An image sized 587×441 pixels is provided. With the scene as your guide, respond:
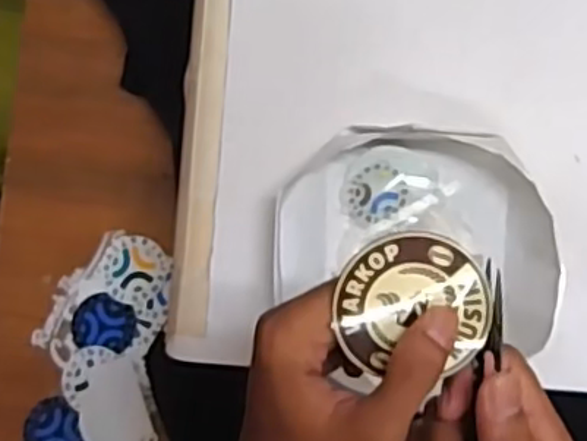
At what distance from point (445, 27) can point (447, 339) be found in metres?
0.303

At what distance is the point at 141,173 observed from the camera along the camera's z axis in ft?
2.472

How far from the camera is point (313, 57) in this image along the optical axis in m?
0.582

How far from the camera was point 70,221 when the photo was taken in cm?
74.9

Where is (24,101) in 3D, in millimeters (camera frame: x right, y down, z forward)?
(-242, -107, 747)

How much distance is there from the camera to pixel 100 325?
0.733 metres

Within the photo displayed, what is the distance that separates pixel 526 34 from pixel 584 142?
86 mm

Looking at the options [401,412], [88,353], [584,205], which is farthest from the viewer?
[88,353]

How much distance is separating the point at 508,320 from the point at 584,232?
0.081 meters

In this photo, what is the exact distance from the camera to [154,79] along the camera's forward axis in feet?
2.481

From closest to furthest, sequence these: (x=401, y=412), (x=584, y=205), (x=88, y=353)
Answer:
(x=401, y=412) < (x=584, y=205) < (x=88, y=353)

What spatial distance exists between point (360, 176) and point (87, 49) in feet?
1.072

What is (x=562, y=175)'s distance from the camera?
0.560m

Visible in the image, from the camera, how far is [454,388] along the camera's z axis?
362 mm

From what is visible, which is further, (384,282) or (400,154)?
(400,154)

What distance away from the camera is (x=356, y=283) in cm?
34.8

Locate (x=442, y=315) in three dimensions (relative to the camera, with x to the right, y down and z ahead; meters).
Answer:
(0.063, 0.040, 0.346)

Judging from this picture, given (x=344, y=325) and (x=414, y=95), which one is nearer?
(x=344, y=325)

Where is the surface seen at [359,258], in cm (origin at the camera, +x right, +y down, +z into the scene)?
(2.8, 1.6, 34.7)

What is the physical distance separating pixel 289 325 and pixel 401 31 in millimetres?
301

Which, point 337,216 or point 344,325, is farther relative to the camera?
point 337,216

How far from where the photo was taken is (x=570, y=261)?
55.1cm

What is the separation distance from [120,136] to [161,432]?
265 millimetres
